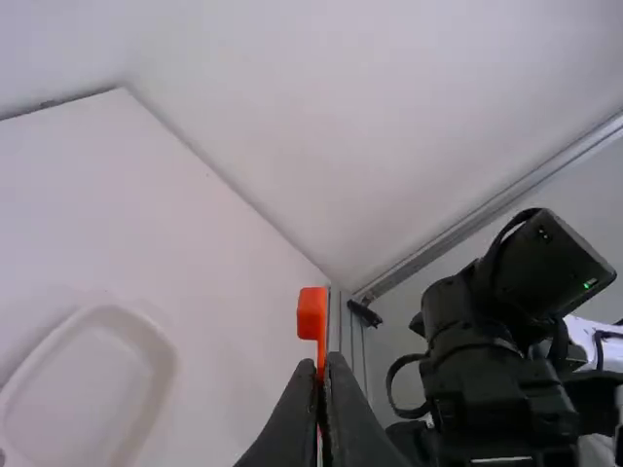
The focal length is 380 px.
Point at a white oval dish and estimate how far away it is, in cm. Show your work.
Pixel: (89, 374)
Opposite edges: (25, 360), (151, 425)
Apparent span = sqrt((151 - 25)^2 + (425 - 360)^2) = 142 px
Actual span ≈ 14.9 cm
Distance = focal length * actual span / apparent span = 380 * 14.9 / 142 = 39.9 cm
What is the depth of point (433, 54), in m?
0.79
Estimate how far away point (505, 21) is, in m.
0.76
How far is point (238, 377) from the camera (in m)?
0.59
